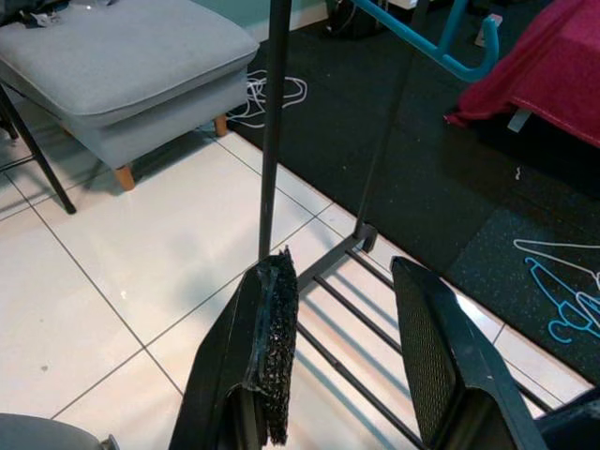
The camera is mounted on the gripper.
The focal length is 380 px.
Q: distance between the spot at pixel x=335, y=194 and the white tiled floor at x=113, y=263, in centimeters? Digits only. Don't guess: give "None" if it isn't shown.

59.6

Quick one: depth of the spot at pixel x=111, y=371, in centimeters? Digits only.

75.2

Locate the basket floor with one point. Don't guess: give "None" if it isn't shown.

None

